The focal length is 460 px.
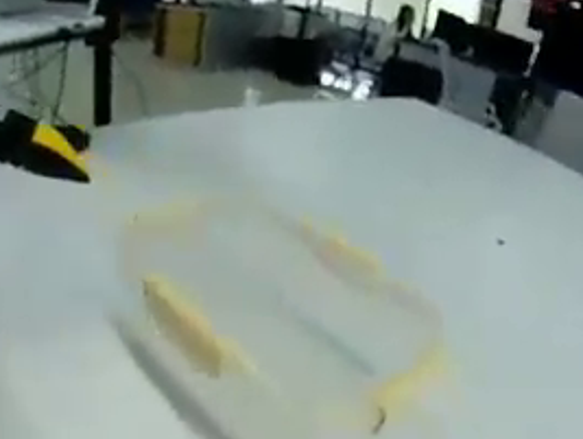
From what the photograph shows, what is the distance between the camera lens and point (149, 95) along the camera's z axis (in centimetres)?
352.2

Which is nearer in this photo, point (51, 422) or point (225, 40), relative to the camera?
point (51, 422)

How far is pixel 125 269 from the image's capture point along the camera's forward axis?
0.33m

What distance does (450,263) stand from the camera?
42.1 cm

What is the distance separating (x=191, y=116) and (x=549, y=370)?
0.60 metres

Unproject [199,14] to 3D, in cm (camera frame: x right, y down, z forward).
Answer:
(-90.5, -212.0, 433.6)

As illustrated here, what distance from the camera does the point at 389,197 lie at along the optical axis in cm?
53.2

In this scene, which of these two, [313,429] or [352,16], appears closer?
[313,429]

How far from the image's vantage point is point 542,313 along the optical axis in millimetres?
370

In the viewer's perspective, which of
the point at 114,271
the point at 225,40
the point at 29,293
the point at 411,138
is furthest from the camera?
the point at 225,40

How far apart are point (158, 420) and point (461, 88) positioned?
11.924 ft

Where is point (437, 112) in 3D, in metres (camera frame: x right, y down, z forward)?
(0.357, -0.272, 1.086)

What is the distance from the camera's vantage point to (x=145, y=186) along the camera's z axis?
464 millimetres

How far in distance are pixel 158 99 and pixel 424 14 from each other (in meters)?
3.20

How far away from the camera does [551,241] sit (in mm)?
524

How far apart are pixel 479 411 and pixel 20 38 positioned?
70.2 cm

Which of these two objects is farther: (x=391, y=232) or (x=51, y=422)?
(x=391, y=232)

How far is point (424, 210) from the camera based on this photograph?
515mm

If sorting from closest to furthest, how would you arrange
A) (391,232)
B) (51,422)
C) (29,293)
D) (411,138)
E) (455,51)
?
(51,422) → (29,293) → (391,232) → (411,138) → (455,51)

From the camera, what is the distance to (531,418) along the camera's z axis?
10.11 inches

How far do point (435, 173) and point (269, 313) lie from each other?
424mm

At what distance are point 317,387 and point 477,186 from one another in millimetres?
479

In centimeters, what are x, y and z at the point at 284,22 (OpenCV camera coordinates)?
(-6.3, -217.4, 477.3)
